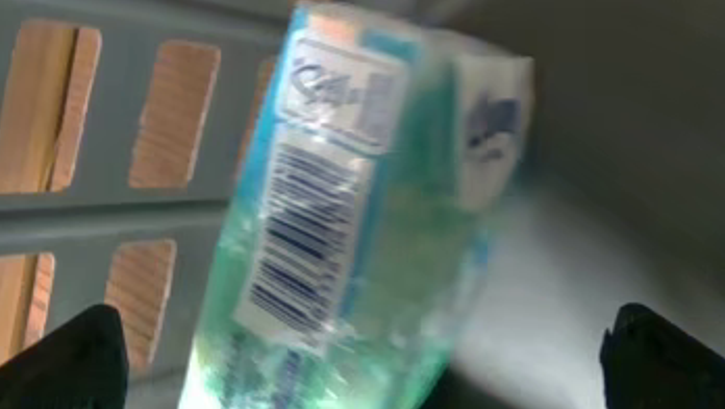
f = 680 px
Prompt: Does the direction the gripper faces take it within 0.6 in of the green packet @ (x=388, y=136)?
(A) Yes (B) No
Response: B

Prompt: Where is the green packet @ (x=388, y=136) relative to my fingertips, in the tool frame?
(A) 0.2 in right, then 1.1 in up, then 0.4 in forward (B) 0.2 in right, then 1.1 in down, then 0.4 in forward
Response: A

